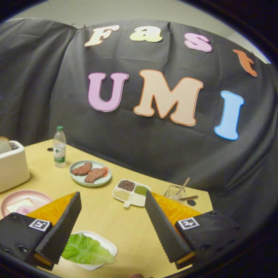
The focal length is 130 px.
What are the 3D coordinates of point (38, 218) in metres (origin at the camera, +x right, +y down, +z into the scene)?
(-0.075, 0.073, 0.055)

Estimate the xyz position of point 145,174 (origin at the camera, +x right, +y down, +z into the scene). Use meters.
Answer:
(0.048, 0.264, 0.803)

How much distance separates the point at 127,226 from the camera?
1.106ft

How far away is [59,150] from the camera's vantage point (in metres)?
0.514

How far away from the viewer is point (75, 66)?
0.760 meters

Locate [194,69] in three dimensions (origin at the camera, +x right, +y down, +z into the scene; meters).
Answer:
(0.353, -0.468, 0.598)

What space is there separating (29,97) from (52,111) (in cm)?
26.8

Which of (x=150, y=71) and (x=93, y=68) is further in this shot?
(x=93, y=68)

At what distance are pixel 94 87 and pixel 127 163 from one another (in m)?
0.634

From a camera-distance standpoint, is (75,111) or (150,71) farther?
(75,111)

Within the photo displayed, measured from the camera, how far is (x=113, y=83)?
72.7 cm

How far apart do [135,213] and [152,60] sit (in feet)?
2.994

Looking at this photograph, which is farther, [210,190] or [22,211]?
[210,190]

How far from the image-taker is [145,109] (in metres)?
0.713

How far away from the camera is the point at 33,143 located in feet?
2.573

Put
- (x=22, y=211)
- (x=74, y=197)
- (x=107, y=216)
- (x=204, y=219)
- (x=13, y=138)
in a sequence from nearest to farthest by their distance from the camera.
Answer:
(x=204, y=219) < (x=74, y=197) < (x=22, y=211) < (x=107, y=216) < (x=13, y=138)

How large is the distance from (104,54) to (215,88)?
778 mm

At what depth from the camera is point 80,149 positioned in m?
0.889

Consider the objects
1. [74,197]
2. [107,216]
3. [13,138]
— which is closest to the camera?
[74,197]

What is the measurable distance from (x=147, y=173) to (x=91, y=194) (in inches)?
16.81

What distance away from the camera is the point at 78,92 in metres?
0.798

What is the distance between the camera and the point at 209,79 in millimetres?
589

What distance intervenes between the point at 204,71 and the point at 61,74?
3.553 ft
